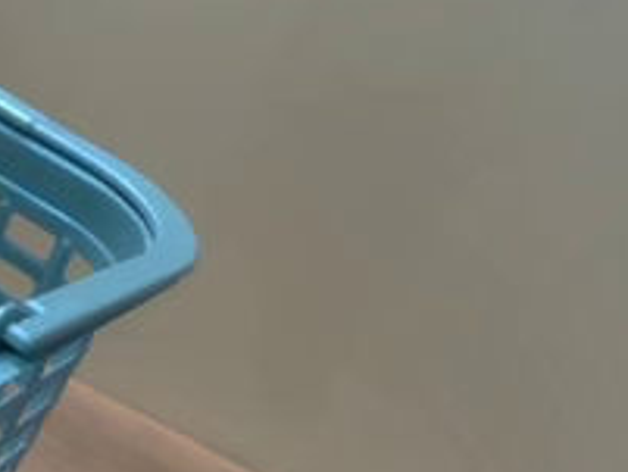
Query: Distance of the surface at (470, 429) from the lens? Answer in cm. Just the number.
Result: 77.8
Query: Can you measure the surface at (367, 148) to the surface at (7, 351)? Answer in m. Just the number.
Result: 0.480
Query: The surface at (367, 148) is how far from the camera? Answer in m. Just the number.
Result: 0.730
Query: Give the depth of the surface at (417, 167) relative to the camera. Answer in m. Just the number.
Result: 0.728
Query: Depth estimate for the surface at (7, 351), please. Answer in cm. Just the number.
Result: 27.5
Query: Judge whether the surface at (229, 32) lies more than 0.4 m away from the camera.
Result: Yep
